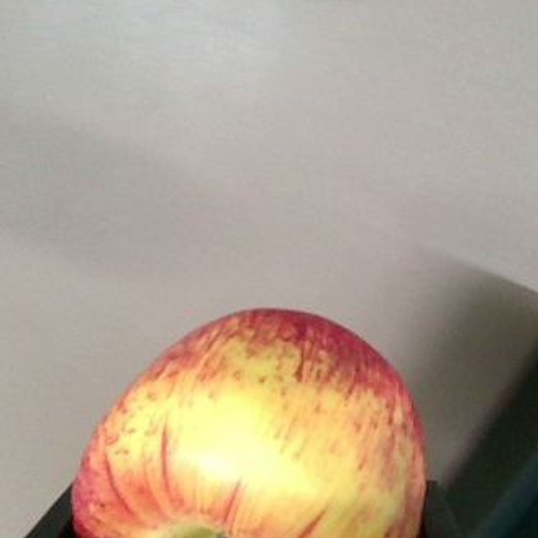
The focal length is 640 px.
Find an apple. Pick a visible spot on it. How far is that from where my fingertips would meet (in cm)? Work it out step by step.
Where the fingertips would meet: at (254, 524), depth ≈ 16.4 cm
Apple: at (250, 483), depth ≈ 10.8 cm
Forward = object depth - fingertip depth = 10.8 - 16.4 = -5.6 cm
Right of the fingertips ≈ 0.3 cm
Down from the fingertips ≈ -2.8 cm
Distance = sqrt(forward^2 + right^2 + down^2) = sqrt((-5.6)^2 + 0.3^2 + (-2.8)^2) = 6.3 cm
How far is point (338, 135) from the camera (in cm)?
36.1
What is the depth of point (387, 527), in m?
0.112
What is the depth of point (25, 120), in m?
0.387
